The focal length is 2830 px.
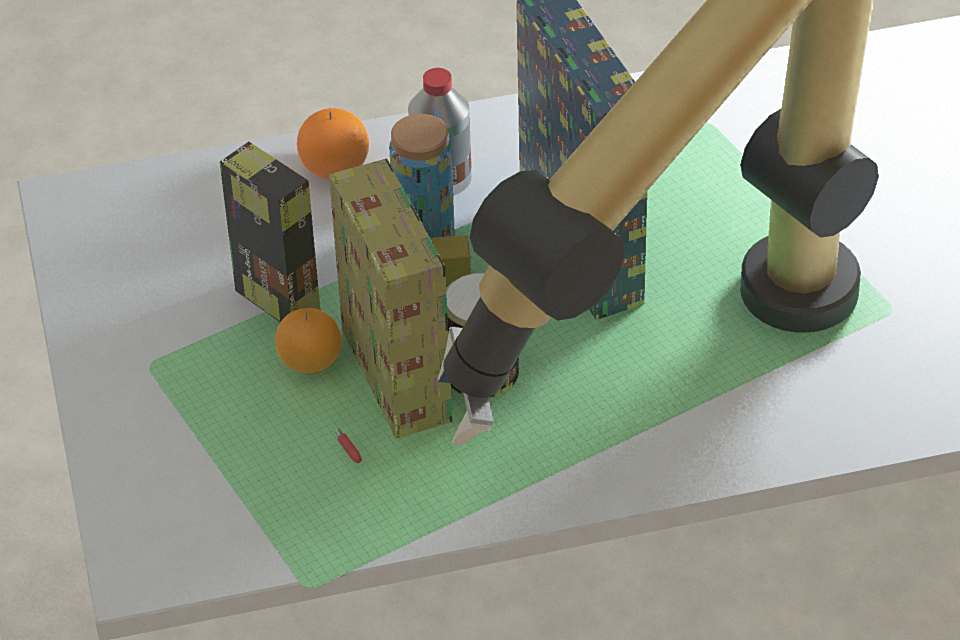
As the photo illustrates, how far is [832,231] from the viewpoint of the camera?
2.77m

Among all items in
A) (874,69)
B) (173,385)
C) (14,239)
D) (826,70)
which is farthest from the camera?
(14,239)

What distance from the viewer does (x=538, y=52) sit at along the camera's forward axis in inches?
109.46

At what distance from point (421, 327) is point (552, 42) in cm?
31.4

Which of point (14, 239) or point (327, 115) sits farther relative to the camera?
point (14, 239)

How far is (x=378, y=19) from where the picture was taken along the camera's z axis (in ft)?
14.16

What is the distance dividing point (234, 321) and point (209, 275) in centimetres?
7.3

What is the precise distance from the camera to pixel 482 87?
4.20 meters

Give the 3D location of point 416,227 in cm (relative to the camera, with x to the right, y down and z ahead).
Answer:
(-6.0, -8.7, 266.0)

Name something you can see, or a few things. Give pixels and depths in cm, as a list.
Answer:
- jar (425,170): 284.8 cm
- box (269,232): 279.1 cm

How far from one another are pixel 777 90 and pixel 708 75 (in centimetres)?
65.7

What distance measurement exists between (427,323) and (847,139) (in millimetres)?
442

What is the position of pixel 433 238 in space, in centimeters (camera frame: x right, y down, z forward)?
(-4.8, -8.4, 290.2)

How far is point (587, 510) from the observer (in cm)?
270.2

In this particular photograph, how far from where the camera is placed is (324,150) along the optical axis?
117.25 inches

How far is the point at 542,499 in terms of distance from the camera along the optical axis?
2712mm

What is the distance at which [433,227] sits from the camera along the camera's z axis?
2908 mm

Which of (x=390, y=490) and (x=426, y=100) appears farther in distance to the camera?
(x=426, y=100)
